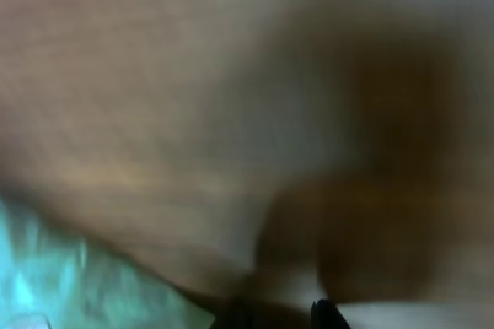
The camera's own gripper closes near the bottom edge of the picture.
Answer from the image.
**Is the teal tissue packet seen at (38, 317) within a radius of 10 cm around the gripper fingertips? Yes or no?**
Yes

